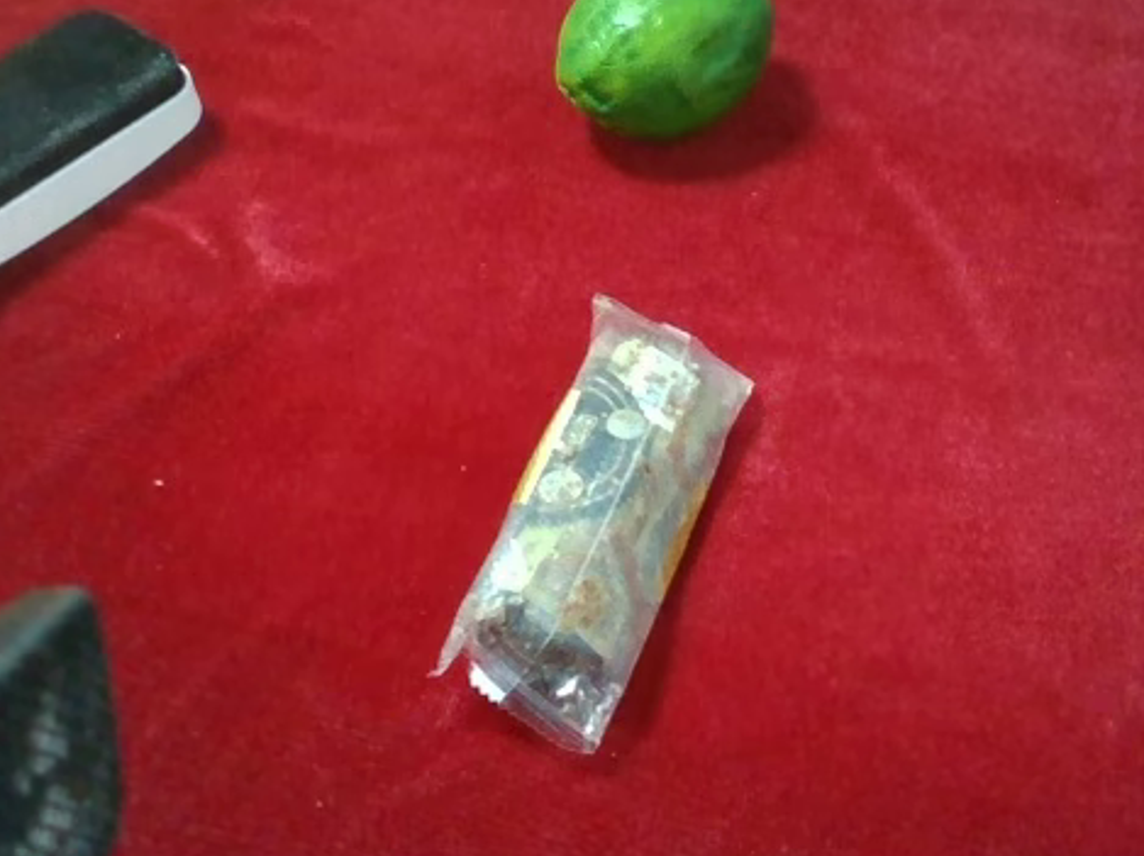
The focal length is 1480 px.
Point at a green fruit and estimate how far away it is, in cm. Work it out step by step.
Pixel: (664, 35)
Edges: (559, 40), (769, 40)
Size in pixels = 769 - 559 = 210 px
Real size ≈ 7.5 cm
Depth = focal length · real size / size in pixels = 1480 · 7.5 / 210 = 52.9 cm
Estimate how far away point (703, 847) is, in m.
0.38
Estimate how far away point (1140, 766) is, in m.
0.40
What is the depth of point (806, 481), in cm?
45.3
